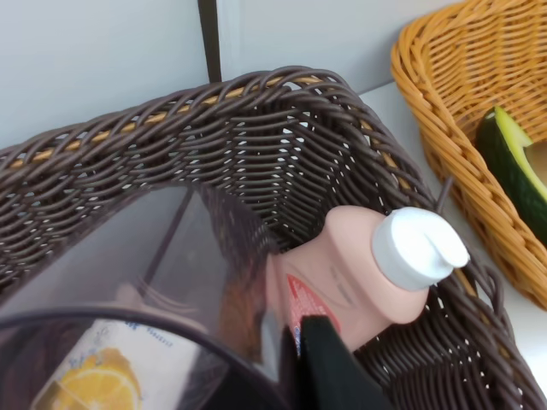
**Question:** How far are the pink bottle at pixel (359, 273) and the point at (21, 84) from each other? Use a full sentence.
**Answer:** The 3D distance between the pink bottle at pixel (359, 273) and the point at (21, 84) comes to 0.221 metres.

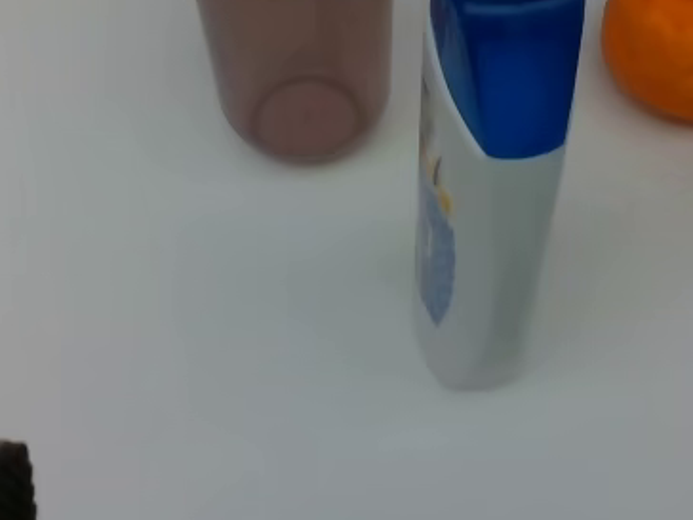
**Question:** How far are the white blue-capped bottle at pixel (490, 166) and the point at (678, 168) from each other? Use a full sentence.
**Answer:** The 3D distance between the white blue-capped bottle at pixel (490, 166) and the point at (678, 168) comes to 0.182 metres.

